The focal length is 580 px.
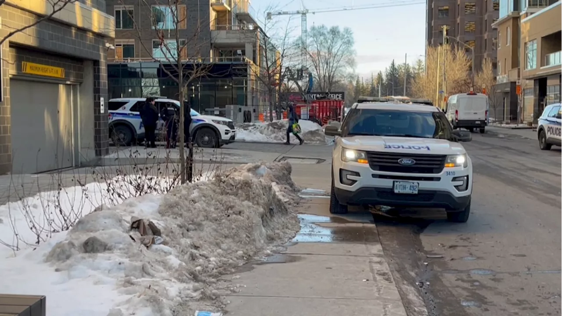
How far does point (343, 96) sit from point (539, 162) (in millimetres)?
24269

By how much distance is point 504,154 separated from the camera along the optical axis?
21.9 m

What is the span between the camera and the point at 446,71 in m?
72.8

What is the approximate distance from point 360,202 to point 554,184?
23.1ft

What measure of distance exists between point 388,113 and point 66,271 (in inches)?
248

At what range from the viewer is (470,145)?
27.0 meters

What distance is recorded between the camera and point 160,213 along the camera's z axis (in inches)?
261

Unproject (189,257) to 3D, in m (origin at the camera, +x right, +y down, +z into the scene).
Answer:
(-0.93, 1.01, 5.86)

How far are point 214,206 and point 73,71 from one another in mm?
10164

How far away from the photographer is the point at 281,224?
8.09 m

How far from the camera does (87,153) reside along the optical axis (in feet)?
53.6

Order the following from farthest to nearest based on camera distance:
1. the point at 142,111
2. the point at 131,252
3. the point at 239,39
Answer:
the point at 239,39, the point at 142,111, the point at 131,252

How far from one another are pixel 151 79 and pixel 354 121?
35433mm

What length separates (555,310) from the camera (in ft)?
17.2

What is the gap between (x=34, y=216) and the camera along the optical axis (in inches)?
283

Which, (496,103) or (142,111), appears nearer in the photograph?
(142,111)

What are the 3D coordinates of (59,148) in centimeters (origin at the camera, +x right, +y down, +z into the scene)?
(-585, -25, 1522)

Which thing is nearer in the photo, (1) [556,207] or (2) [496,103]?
(1) [556,207]

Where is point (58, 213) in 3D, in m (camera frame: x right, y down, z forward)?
(-2.84, 0.70, 7.38)

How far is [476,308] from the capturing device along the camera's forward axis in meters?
5.32

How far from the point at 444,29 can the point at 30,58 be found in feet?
160

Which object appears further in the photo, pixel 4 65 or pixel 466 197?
pixel 4 65

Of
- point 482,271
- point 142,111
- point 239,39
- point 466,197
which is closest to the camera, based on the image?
point 482,271
